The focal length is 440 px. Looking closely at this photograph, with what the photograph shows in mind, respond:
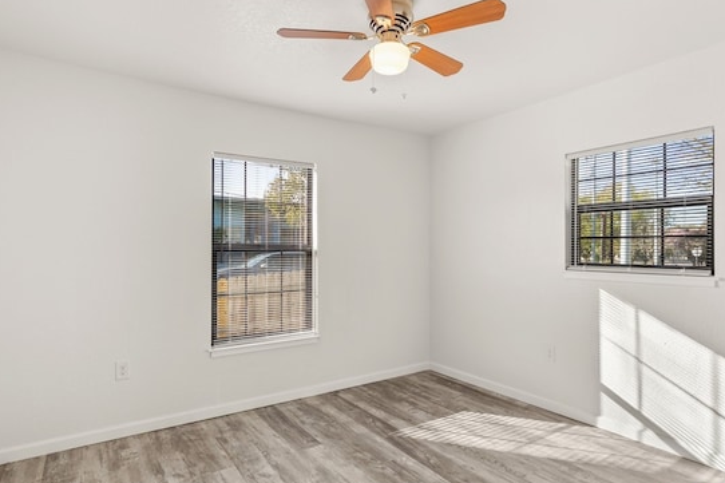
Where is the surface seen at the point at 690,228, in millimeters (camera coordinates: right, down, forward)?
(2158, -86, 2950)

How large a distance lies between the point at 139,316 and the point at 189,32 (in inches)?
76.8

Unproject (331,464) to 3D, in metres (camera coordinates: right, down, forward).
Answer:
(-0.20, 1.38, 2.69)

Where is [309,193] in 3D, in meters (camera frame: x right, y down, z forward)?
(-0.49, -0.45, 4.11)

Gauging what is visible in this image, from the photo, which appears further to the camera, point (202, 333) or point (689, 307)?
point (202, 333)

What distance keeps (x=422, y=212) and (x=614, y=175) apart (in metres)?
1.93

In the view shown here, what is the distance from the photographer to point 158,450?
2875mm

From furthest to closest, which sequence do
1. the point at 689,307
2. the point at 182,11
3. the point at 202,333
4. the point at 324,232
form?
1. the point at 324,232
2. the point at 202,333
3. the point at 689,307
4. the point at 182,11

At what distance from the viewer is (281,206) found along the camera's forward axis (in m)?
3.95

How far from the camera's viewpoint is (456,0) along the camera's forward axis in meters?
2.26

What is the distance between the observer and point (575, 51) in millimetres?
2829

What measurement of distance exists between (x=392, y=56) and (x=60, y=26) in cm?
190

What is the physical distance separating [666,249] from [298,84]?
286 cm

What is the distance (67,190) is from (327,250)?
208 centimetres

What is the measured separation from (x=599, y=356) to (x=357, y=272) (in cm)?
216

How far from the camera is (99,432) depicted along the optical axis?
2971 millimetres

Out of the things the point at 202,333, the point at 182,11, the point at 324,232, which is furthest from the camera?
the point at 324,232

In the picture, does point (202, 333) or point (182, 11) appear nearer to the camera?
point (182, 11)

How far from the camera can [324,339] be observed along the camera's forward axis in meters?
4.10

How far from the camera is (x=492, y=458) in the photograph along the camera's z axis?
2783 mm

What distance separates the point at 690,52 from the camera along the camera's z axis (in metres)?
2.87

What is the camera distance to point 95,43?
267cm

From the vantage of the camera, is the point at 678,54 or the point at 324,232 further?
the point at 324,232
